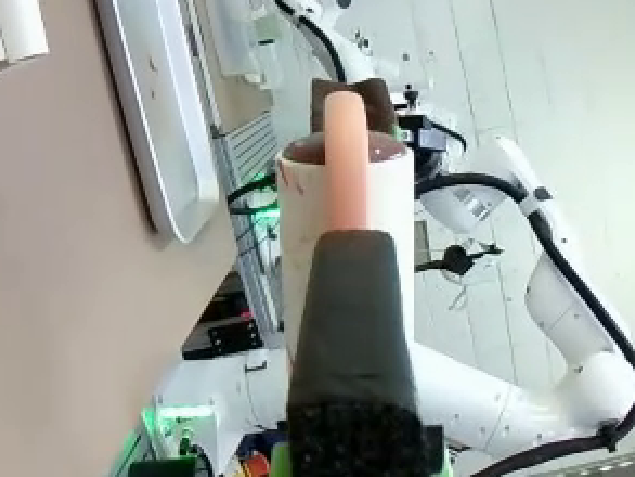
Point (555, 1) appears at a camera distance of 3.7 m.
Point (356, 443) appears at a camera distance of 0.1 m.
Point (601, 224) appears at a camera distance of 4.0 m.
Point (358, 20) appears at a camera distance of 3.9 m.
